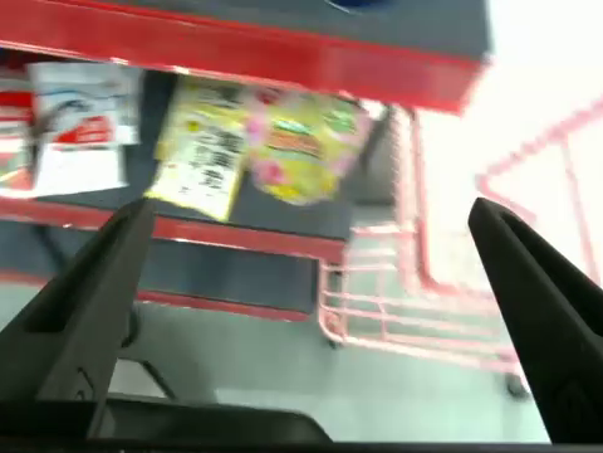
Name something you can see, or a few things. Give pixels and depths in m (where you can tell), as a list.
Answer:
- packets (78,120): 0.635 m
- cart (444,252)

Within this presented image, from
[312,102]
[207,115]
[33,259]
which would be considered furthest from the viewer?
[33,259]

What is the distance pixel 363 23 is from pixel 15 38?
0.24m

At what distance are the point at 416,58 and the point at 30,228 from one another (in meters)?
1.06

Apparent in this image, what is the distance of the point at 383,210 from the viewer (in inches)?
50.02

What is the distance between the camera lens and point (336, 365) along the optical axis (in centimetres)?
110.1

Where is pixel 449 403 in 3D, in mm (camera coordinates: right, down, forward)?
(385, 465, 1116)

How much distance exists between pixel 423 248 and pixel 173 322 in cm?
80.5

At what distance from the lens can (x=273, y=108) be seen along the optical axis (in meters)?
0.55

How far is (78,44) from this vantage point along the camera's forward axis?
0.28 meters

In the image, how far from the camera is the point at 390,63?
0.29 m

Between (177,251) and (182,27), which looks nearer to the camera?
(182,27)

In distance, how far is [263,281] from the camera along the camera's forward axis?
1031 millimetres

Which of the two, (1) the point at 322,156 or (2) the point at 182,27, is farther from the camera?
(1) the point at 322,156

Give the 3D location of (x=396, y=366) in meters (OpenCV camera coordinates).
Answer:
(0.249, 0.374, 1.121)

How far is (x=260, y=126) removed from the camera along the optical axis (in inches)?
22.30

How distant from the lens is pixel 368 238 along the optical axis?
119.6cm

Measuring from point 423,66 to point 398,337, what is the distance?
0.94m
